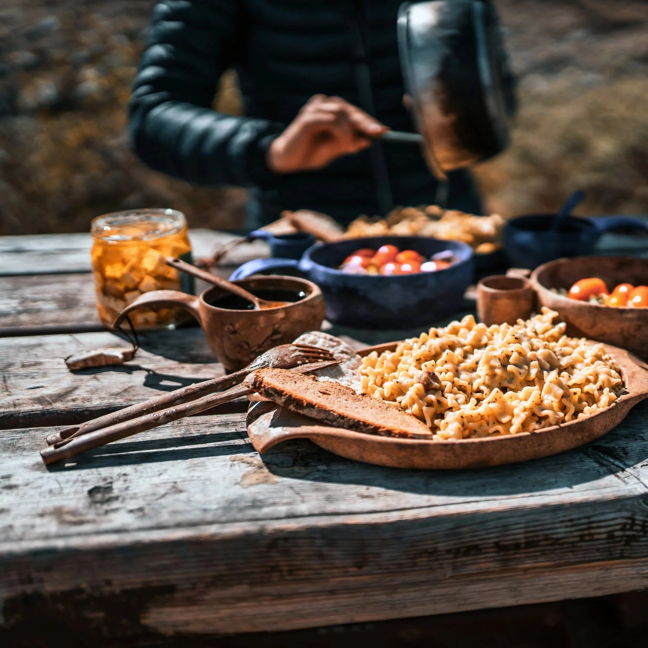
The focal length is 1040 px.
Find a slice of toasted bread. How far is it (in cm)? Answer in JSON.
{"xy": [334, 403], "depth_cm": 70.9}
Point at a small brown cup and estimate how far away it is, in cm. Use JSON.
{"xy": [245, 325], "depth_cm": 81.2}
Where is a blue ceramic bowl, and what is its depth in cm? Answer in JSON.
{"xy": [378, 289], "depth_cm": 90.3}
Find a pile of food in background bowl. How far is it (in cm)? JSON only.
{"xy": [434, 227], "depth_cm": 110.1}
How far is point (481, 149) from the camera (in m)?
1.000
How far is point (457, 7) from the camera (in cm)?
95.5
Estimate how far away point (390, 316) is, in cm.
91.4
